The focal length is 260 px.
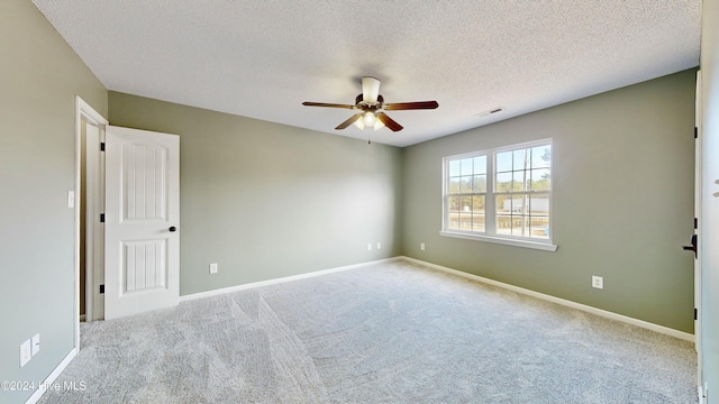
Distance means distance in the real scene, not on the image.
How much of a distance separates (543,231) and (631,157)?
1.21 metres

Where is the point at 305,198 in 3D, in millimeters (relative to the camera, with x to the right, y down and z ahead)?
(-897, -65, 4258)

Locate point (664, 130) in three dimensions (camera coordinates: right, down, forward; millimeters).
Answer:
(2902, -679, 2461)

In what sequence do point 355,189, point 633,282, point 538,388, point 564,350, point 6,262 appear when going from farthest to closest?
point 355,189
point 633,282
point 564,350
point 538,388
point 6,262

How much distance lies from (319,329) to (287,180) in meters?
2.34

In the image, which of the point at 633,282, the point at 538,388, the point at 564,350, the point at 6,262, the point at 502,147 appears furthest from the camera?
the point at 502,147

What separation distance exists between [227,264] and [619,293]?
182 inches

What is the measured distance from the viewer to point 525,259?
3.52 m

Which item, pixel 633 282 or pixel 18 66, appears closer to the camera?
pixel 18 66

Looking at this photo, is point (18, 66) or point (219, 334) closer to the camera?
point (18, 66)

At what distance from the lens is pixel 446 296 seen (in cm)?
339

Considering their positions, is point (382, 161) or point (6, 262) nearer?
point (6, 262)

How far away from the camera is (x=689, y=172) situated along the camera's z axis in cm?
233

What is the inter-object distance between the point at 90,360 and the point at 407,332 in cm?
260

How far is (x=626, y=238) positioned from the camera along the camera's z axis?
8.86 feet

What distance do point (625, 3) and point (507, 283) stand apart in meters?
3.23

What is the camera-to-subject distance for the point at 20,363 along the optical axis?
4.87ft

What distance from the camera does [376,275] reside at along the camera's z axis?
14.3 ft

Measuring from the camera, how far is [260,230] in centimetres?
384

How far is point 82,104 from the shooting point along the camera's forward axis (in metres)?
2.21

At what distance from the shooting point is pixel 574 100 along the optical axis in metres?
3.04

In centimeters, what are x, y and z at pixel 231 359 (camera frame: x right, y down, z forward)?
(-100, 124, 204)

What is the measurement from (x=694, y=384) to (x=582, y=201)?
5.87ft
